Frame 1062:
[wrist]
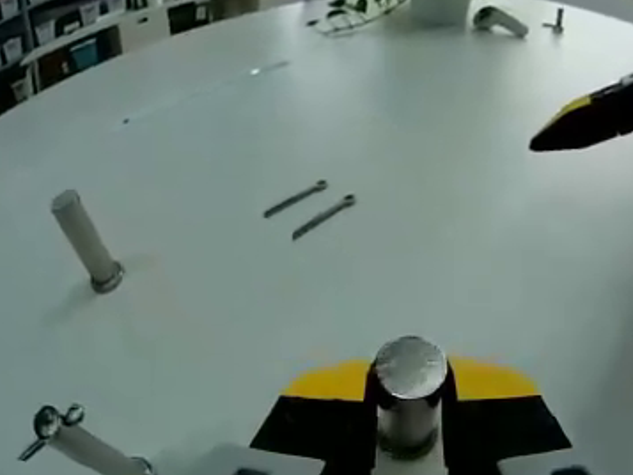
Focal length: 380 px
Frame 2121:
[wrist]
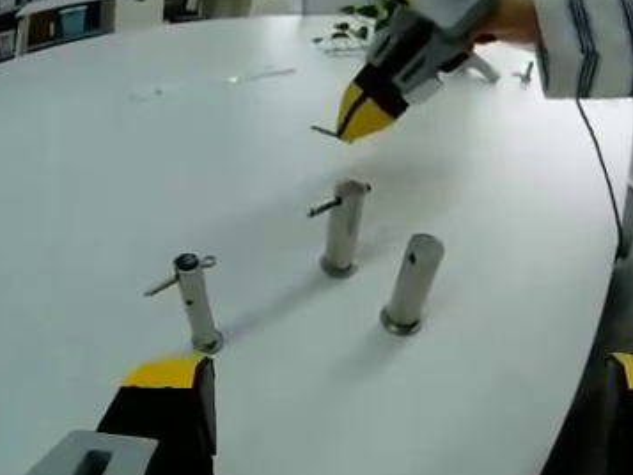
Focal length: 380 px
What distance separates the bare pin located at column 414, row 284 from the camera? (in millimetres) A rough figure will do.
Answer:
198mm
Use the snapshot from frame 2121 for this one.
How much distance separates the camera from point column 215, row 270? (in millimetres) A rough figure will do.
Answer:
251mm
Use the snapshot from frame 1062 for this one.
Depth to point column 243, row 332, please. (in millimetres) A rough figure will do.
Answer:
187mm
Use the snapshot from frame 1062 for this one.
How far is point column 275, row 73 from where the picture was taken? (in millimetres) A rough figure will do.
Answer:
489mm
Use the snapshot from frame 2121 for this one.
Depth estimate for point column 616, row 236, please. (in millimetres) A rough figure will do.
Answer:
320mm
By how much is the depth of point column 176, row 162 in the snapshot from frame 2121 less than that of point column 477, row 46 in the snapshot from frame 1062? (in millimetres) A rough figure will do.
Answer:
199mm
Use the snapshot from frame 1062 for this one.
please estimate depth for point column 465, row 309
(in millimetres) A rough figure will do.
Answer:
178mm
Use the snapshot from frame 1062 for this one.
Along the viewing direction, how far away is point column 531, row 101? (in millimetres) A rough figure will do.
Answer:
356mm
